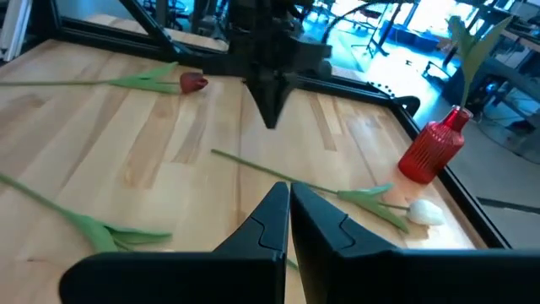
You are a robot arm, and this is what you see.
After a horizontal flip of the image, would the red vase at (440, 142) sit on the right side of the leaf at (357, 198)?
no
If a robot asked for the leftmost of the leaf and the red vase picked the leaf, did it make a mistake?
no
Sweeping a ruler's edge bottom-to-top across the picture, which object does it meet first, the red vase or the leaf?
the leaf
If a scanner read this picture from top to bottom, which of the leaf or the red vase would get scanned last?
the leaf
